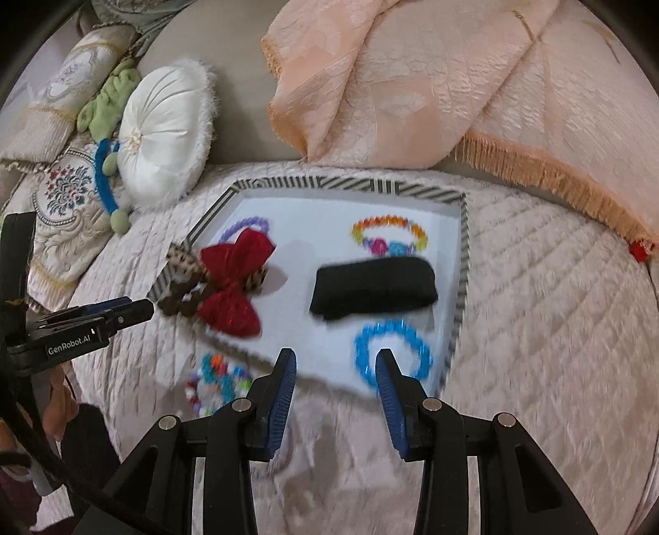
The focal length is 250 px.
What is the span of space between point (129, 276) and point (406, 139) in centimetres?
50.3

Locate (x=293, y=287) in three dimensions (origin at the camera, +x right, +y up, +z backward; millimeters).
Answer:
(-39, 5, -255)

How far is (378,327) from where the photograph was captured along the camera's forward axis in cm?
20.5

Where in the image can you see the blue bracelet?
(423, 354)

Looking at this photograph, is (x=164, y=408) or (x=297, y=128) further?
(x=297, y=128)

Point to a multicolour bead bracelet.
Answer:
[217,380]

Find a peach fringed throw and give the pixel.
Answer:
(433, 82)

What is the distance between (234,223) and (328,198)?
141mm

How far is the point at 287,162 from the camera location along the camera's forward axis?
0.46 metres

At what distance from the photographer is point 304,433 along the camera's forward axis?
176 millimetres

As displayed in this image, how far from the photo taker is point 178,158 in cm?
38.3

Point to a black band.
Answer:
(372,290)

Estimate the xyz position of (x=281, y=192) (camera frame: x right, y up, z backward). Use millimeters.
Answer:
(-72, 144, -343)

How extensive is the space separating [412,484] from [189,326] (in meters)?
0.27

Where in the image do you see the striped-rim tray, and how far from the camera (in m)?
(349, 183), 0.291 m

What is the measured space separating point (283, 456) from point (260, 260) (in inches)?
6.80

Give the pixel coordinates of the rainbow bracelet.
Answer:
(389, 235)

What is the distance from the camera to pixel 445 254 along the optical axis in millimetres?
240

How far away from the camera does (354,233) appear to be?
28.0 cm

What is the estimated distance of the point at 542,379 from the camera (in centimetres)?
15.1

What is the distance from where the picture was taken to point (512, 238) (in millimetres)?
234

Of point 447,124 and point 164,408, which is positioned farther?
point 447,124

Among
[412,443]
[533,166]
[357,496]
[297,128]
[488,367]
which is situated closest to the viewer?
[412,443]
